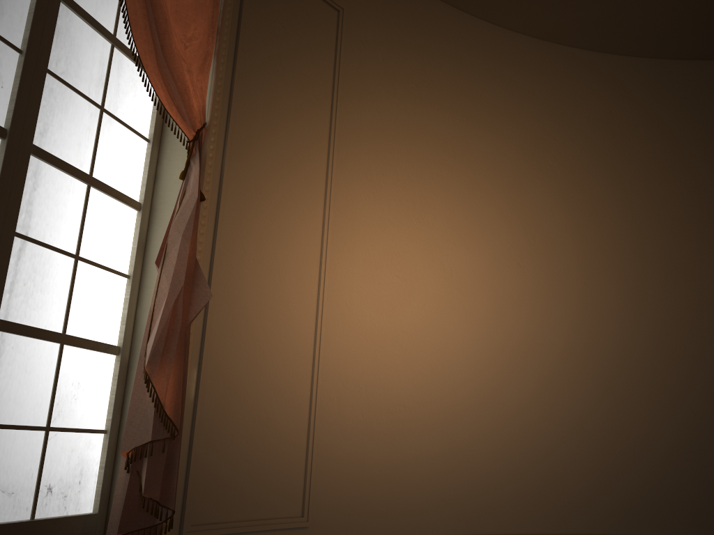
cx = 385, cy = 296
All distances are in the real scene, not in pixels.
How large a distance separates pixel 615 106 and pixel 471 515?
3.05 m

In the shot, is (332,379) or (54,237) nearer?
(54,237)

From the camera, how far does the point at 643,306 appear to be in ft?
13.7

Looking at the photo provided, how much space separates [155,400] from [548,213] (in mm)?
2890

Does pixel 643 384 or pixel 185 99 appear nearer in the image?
pixel 185 99

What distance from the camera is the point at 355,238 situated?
337 cm

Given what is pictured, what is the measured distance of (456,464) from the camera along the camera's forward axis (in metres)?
3.52

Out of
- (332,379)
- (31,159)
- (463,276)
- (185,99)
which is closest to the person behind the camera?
(31,159)

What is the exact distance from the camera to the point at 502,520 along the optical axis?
11.8 ft

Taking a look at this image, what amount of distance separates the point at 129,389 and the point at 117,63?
4.41 ft

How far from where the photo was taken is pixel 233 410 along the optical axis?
2.65 metres

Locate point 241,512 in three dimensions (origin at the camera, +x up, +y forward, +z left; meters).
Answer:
(-0.92, 2.63, 0.61)

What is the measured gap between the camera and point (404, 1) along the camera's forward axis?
3934 millimetres

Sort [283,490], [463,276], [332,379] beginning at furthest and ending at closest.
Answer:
[463,276] > [332,379] > [283,490]

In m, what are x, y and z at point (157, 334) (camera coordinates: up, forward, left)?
(-0.14, 2.29, 0.85)

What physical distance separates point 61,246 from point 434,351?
204cm

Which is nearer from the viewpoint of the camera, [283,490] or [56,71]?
[56,71]

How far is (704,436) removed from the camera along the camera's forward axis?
3977mm

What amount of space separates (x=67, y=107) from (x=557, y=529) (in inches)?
132

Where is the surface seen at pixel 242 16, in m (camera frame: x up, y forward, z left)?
(1.31, 2.90, 0.67)

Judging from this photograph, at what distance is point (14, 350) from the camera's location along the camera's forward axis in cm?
206

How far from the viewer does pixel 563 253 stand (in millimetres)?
4135

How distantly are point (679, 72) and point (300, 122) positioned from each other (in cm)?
309
